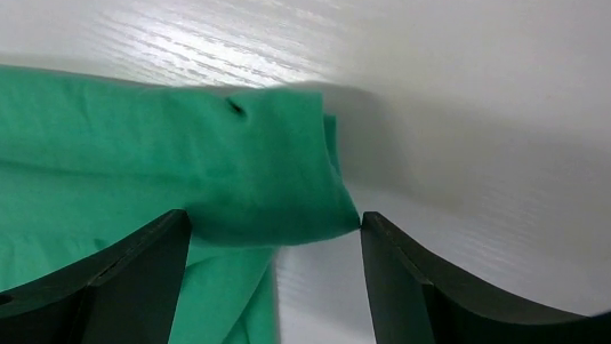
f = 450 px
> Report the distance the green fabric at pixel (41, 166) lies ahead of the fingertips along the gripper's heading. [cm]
Something like 3.8 cm.
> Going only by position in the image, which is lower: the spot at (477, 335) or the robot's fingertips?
The spot at (477, 335) is lower in the image.
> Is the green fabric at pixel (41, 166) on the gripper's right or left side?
I'd say left.
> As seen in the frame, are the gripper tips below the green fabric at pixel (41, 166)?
Yes.
